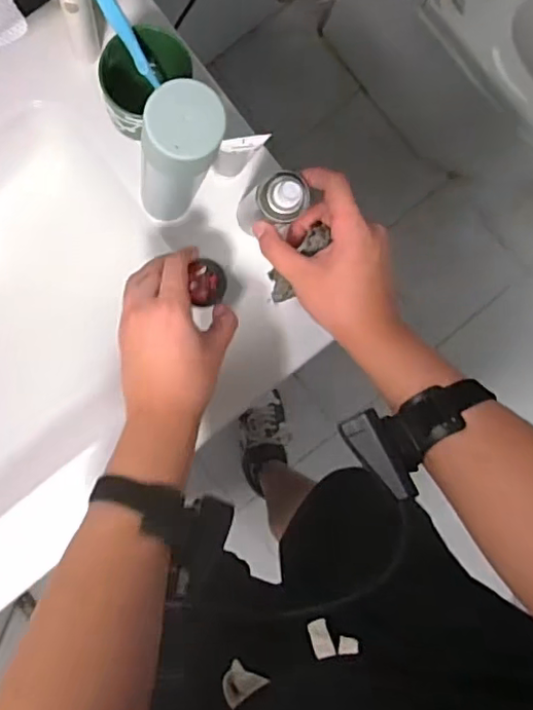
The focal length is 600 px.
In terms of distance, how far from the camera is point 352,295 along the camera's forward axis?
490mm

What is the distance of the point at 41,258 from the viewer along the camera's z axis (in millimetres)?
699

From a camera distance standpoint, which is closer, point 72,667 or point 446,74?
point 72,667

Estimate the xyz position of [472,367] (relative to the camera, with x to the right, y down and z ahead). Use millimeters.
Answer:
(537, 23, 1680)

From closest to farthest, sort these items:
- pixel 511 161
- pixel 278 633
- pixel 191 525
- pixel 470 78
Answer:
1. pixel 191 525
2. pixel 278 633
3. pixel 470 78
4. pixel 511 161

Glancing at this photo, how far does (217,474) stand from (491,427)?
1050 millimetres

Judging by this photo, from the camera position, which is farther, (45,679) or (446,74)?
(446,74)

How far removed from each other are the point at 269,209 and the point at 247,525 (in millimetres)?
1039

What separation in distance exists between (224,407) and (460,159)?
3.211ft

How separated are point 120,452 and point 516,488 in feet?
0.888

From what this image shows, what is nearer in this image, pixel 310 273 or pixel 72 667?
pixel 72 667

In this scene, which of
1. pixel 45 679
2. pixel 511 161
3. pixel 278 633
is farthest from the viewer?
pixel 511 161

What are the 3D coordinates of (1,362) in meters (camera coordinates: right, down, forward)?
(-0.329, 0.009, 0.713)

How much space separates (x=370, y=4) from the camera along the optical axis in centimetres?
110.5

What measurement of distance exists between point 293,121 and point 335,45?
194 millimetres

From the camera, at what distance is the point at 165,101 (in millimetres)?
329

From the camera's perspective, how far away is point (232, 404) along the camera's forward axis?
63.4 cm

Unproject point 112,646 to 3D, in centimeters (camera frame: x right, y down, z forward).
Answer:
(-9.3, 17.1, 36.9)

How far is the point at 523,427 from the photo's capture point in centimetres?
44.9

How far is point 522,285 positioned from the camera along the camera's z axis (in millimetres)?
1640

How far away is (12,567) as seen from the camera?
1.990ft

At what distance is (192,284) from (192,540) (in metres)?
0.218

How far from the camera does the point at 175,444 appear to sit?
1.494 feet
